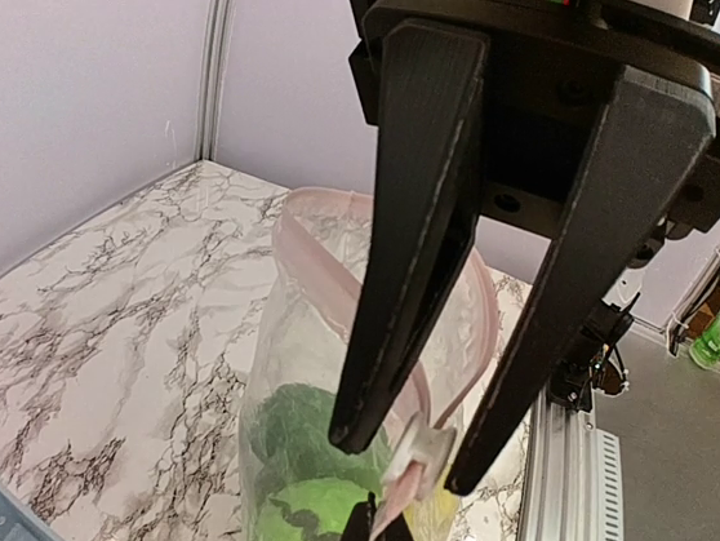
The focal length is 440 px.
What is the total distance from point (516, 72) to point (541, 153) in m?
0.03

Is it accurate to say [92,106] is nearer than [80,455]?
No

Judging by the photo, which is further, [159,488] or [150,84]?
[150,84]

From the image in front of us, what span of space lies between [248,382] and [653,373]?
630 millimetres

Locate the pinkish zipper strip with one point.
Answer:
(314,252)

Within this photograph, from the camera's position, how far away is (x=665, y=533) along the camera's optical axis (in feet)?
1.18

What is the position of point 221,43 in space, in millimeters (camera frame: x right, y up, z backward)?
(-268, 439, -737)

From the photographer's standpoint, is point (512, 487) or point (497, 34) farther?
point (512, 487)

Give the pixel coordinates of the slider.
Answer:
(425, 449)

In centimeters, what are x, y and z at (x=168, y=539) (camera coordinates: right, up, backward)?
(-16.1, -21.8, -28.9)

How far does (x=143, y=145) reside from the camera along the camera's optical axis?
698mm

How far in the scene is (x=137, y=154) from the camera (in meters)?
0.69

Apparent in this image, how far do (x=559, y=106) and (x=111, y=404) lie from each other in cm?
44.8

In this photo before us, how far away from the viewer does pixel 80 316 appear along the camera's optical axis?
1.483 feet

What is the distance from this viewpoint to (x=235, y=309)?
526 mm

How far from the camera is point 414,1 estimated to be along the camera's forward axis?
7.7 centimetres

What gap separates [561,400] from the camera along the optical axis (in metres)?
0.51

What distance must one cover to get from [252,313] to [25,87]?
17.23 inches

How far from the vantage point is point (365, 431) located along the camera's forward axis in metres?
0.07
